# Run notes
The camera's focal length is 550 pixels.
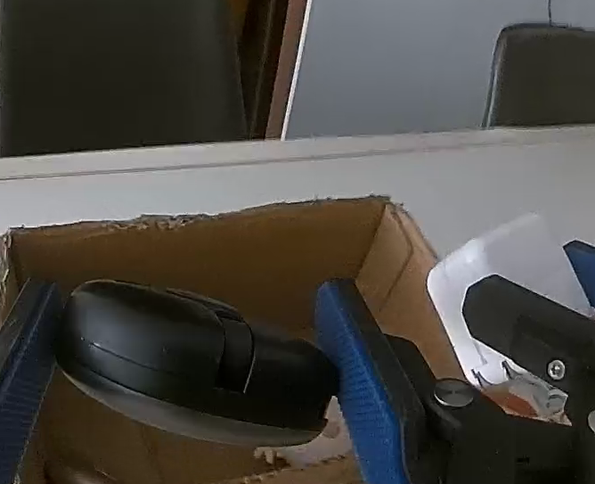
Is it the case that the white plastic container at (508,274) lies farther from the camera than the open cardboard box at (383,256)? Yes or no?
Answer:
no
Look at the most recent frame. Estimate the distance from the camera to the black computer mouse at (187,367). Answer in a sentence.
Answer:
Its depth is about 0.10 m.
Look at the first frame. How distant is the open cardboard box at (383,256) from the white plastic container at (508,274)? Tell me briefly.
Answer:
Somewhere around 0.20 m.
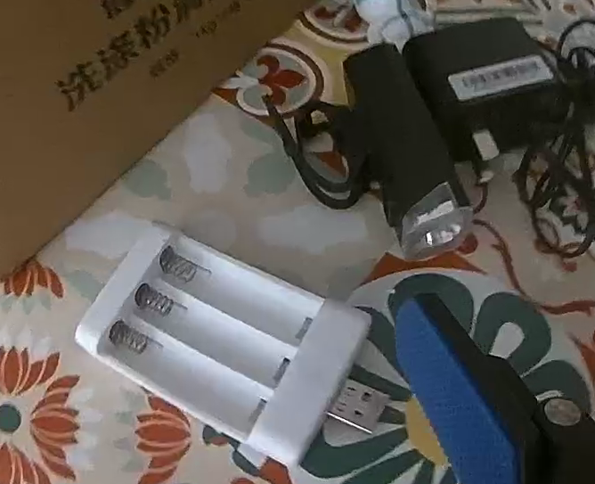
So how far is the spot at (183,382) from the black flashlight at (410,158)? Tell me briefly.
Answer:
Around 0.09 m, point to point.
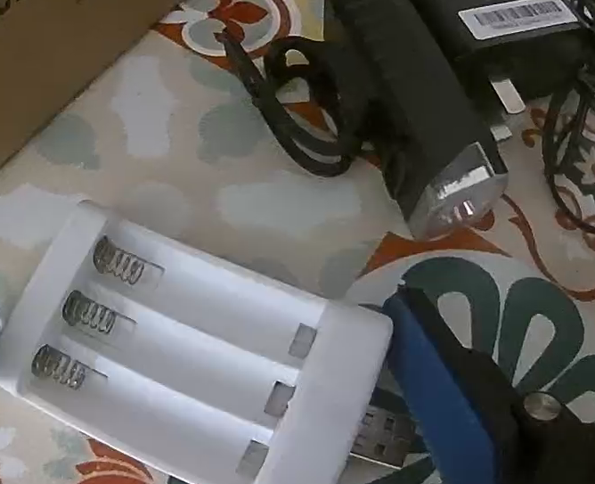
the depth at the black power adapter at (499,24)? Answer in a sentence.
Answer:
I'd estimate 0.13 m.
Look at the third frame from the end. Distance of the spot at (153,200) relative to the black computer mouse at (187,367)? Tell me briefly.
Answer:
About 0.44 m apart.
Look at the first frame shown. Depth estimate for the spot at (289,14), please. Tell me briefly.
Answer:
Depth: 1.06 m.
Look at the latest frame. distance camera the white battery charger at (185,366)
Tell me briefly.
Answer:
0.11 m from the camera.
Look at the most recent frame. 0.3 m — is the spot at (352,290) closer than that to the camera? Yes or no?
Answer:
yes
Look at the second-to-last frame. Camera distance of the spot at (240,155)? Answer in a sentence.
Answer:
Its depth is about 0.20 m.
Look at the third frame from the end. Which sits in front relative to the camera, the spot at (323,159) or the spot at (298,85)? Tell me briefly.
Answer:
Closer: the spot at (323,159)
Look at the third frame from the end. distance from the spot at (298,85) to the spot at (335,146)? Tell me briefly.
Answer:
About 0.52 m apart.
